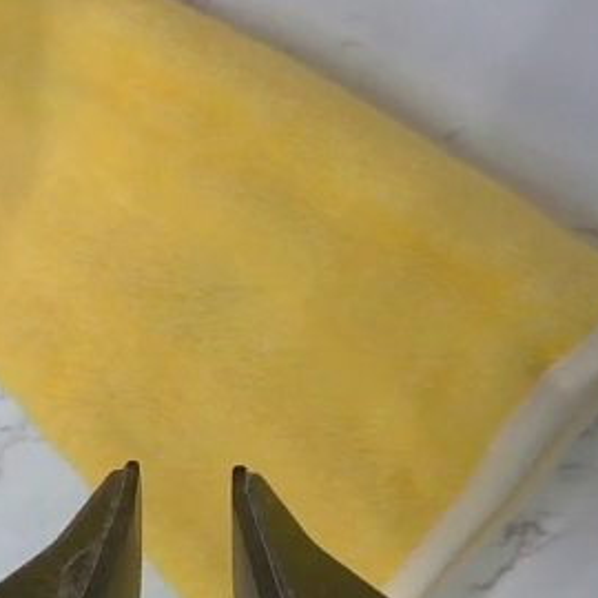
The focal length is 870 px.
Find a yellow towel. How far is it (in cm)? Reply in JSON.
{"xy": [211, 264], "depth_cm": 21.7}
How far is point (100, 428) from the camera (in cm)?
24.2
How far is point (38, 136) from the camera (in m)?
0.250
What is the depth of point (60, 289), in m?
0.250
